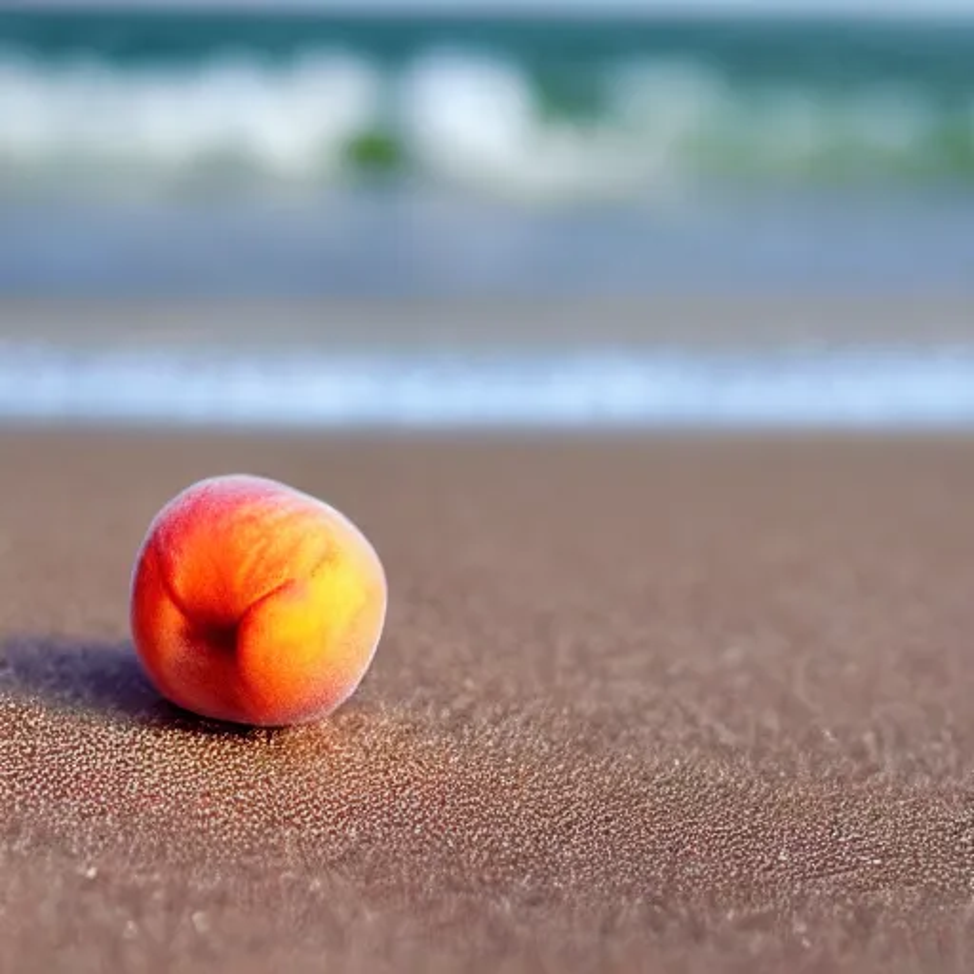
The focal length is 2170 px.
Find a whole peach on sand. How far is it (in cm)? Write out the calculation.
Position in the image: (255, 602)
Edges: (145, 539), (368, 666)
Size in pixels = sqrt((368 - 145)**2 + (666 - 539)**2) = 257 px
True size ~ 6.9 cm
Distance from the camera = focal length * true size / size in pixels = 2170 * 6.9 / 257 = 58.3 cm
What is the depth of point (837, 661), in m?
0.698
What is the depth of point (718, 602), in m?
0.756
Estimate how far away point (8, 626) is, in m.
0.687
